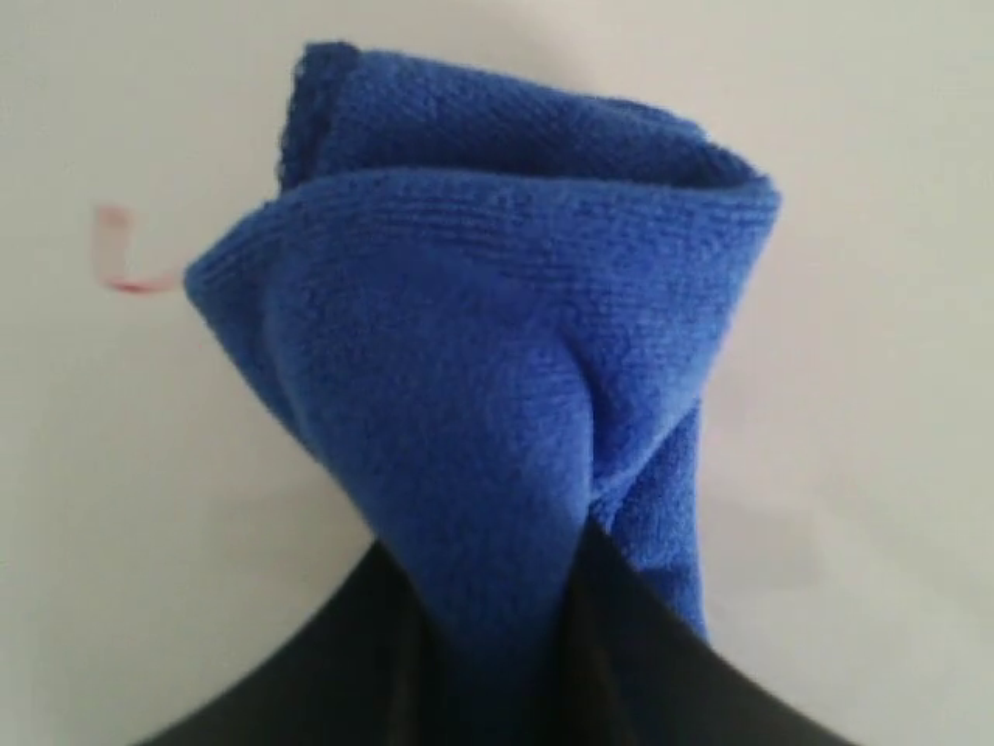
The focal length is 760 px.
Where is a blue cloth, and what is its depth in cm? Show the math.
Location: (477, 299)
Endpoints: (419, 595), (511, 80)
Apparent size = sqrt((511 - 419)**2 + (595 - 80)**2) = 523 px
Physical size ~ 6.7 cm
Distance from the camera = focal length * physical size / apparent size = 760 * 6.7 / 523 = 9.7 cm
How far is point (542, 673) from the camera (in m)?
0.085
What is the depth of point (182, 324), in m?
0.145
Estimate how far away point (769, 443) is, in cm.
13.8
